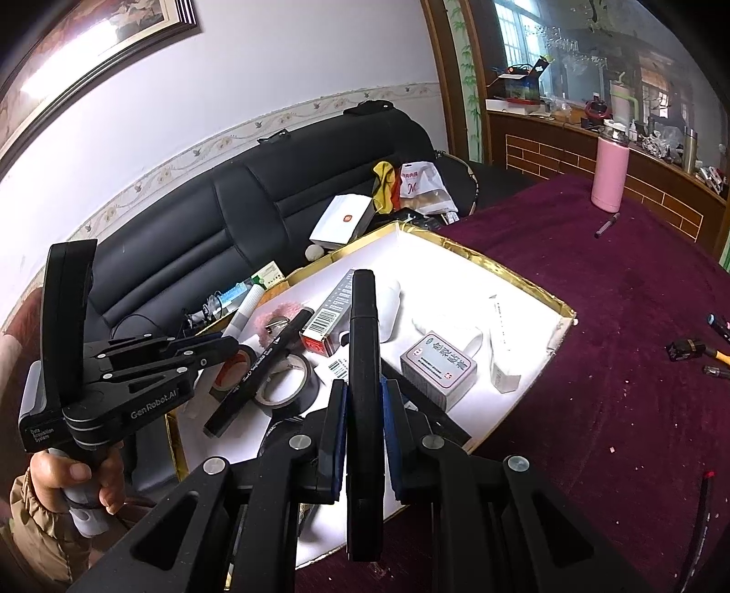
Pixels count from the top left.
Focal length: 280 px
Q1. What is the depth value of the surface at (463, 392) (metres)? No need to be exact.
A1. 0.19

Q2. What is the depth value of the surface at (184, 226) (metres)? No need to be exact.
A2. 0.82

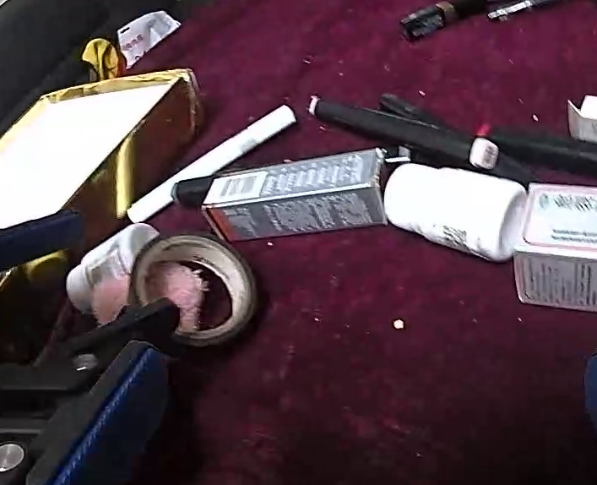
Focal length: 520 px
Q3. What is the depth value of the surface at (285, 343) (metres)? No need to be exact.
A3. 0.23

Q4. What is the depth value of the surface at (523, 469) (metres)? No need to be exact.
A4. 0.15

